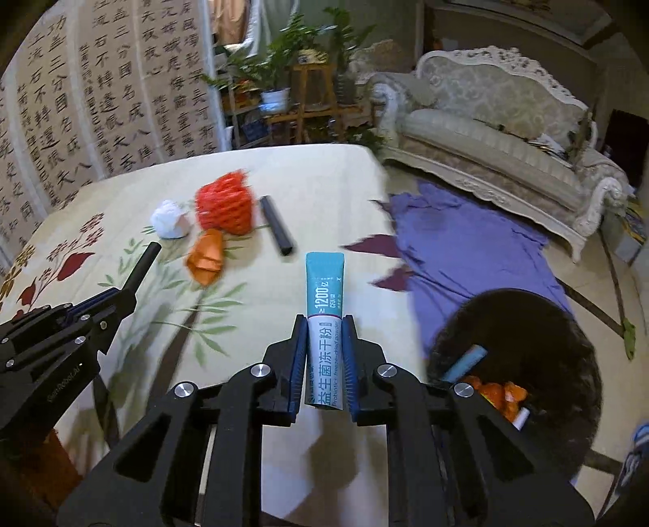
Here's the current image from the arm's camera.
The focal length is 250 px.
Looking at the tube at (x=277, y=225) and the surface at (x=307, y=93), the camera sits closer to the tube at (x=277, y=225).
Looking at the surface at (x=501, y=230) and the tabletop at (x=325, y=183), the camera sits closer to the tabletop at (x=325, y=183).
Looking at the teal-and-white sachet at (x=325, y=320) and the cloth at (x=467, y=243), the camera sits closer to the teal-and-white sachet.
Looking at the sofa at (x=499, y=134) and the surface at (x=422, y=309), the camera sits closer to the surface at (x=422, y=309).
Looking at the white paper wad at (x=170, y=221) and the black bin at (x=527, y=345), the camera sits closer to the white paper wad.
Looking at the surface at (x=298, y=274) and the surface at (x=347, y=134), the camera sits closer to the surface at (x=298, y=274).
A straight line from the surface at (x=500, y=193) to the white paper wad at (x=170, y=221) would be 1.622 meters long.
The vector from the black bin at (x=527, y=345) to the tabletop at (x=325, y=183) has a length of 0.365 meters.
